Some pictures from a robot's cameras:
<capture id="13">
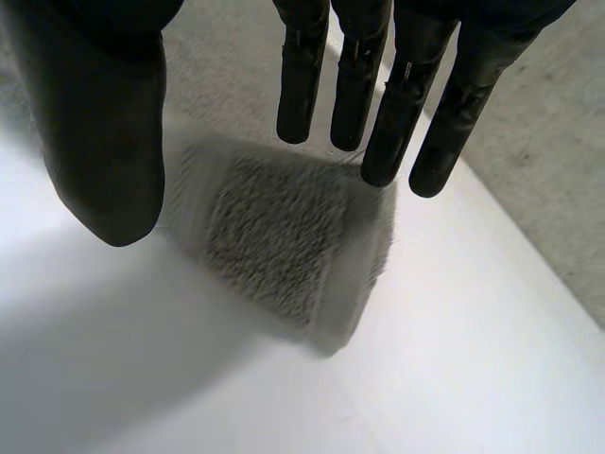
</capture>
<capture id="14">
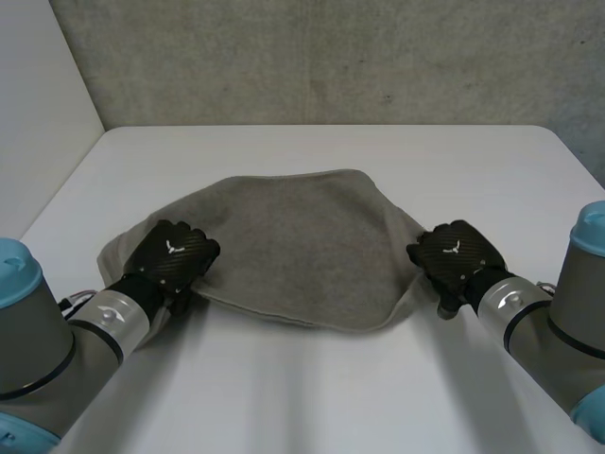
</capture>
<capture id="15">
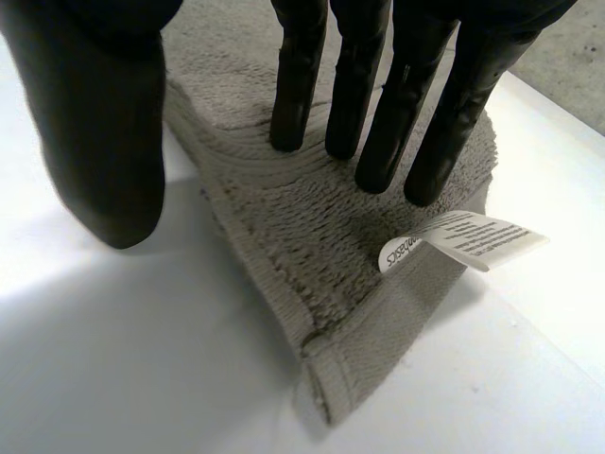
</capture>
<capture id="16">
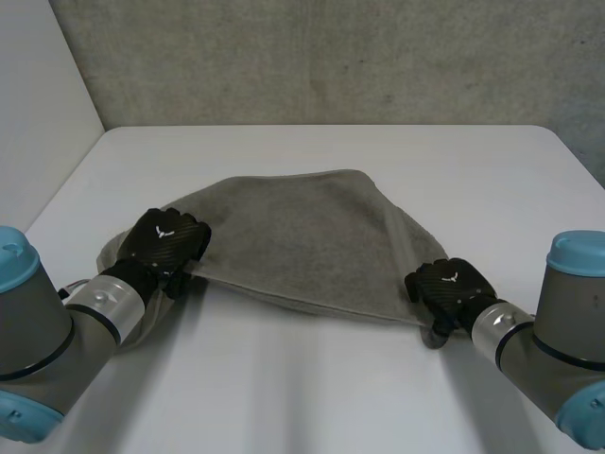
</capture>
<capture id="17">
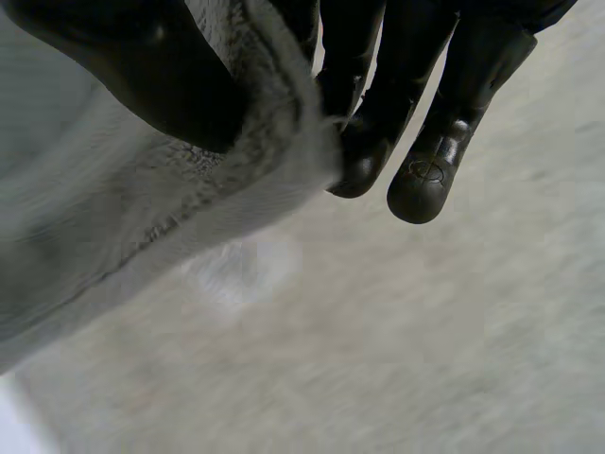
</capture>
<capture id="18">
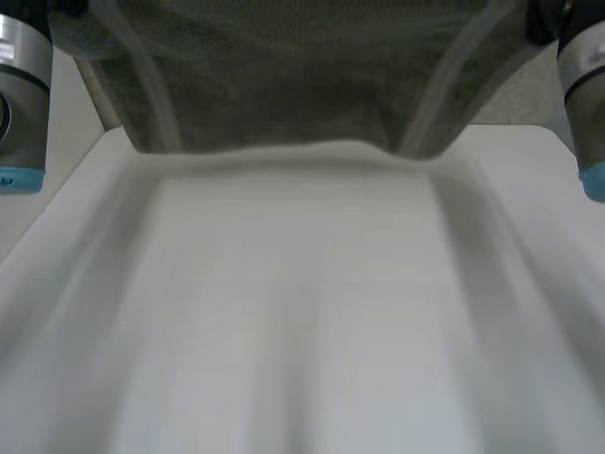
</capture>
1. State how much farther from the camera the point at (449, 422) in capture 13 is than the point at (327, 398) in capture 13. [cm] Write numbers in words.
four centimetres
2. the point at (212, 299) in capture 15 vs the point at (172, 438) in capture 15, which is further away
the point at (212, 299) in capture 15
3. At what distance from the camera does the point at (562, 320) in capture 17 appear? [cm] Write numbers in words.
sixty-one centimetres
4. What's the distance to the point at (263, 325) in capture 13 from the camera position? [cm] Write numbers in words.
nineteen centimetres
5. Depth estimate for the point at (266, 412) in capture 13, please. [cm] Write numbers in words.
sixteen centimetres
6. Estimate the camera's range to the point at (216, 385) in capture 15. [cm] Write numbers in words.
ten centimetres
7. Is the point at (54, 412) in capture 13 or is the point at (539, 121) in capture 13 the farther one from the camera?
the point at (539, 121) in capture 13
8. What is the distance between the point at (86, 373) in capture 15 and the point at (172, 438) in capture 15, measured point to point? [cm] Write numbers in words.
three centimetres
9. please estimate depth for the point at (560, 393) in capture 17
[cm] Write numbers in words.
sixty-one centimetres
